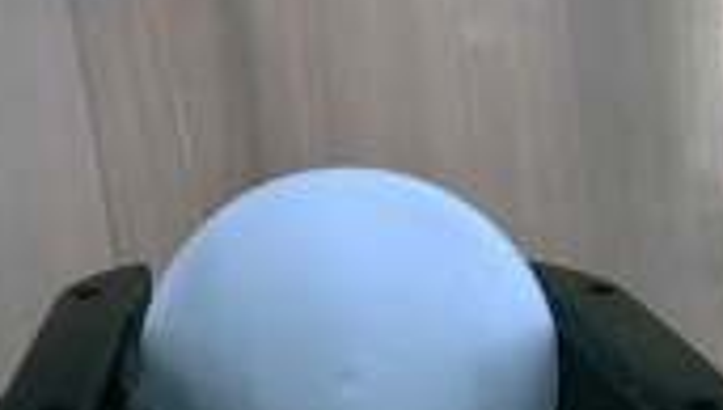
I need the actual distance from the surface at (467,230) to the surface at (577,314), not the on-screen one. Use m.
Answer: 0.014
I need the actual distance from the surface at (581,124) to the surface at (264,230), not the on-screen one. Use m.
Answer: 0.091
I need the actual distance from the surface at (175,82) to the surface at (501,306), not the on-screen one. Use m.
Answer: 0.090
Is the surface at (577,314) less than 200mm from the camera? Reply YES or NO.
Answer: YES
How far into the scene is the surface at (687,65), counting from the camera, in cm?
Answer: 16.2
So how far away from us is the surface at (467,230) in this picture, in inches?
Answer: 3.4
